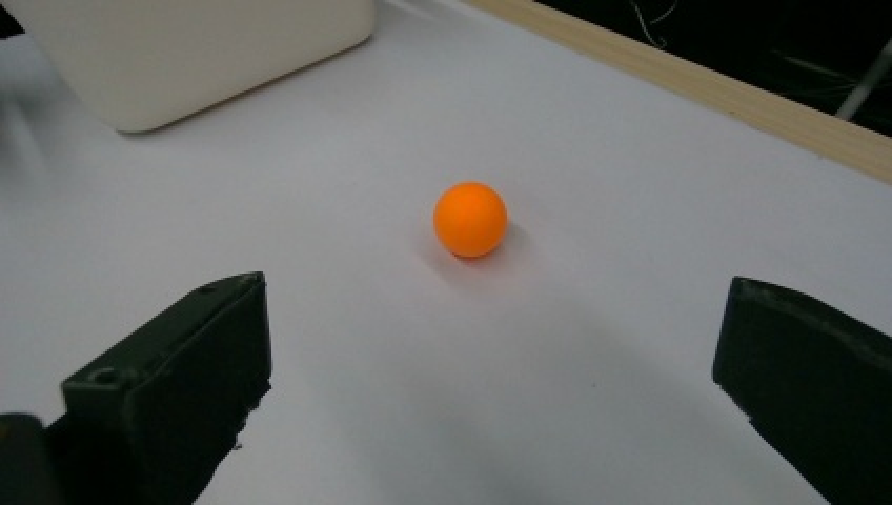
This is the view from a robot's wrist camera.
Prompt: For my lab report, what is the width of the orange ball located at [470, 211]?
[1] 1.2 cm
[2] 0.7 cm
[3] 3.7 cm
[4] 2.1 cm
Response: [3]

